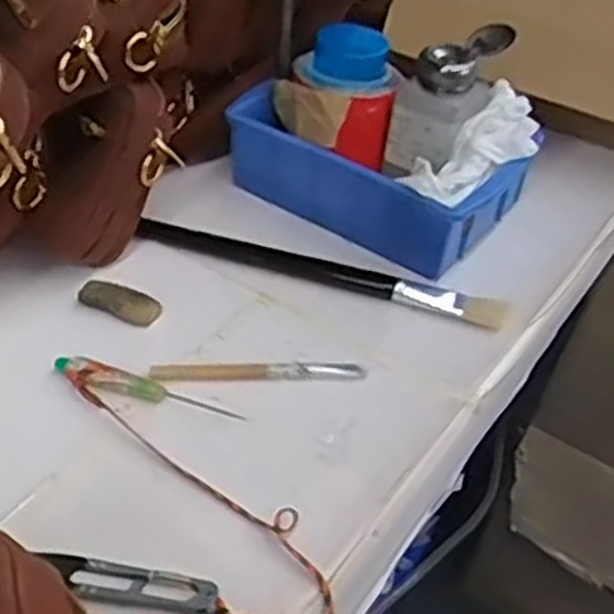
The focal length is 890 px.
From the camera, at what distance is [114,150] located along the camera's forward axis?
1.879 ft

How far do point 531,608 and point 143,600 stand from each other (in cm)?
96.8

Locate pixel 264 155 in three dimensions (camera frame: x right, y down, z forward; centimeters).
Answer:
(-3.1, -10.9, 65.9)

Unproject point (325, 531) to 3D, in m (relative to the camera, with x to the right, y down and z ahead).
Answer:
(0.010, 0.118, 0.461)

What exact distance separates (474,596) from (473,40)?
2.875ft

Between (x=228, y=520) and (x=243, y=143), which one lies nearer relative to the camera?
(x=228, y=520)

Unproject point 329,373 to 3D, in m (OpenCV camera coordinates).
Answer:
(0.014, 0.041, 0.543)

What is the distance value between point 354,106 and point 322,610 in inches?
14.34

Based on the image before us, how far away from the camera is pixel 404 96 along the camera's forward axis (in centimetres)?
65.3

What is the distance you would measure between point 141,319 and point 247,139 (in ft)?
0.551

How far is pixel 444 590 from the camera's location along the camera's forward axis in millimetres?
1281

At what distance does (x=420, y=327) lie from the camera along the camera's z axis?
0.592m

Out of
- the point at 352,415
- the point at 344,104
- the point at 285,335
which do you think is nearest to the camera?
the point at 352,415

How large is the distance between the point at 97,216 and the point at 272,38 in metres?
0.191

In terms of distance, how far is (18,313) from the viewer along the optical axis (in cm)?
56.8

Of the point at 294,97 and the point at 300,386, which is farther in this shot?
the point at 294,97

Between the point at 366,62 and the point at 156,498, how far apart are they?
0.356 metres

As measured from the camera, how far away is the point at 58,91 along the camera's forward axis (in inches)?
20.19

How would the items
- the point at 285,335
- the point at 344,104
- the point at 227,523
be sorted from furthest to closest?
1. the point at 344,104
2. the point at 285,335
3. the point at 227,523

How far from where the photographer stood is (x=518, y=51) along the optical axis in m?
1.040

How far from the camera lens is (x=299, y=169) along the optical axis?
2.125ft

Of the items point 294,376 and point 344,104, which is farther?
point 344,104

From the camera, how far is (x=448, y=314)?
59.6cm
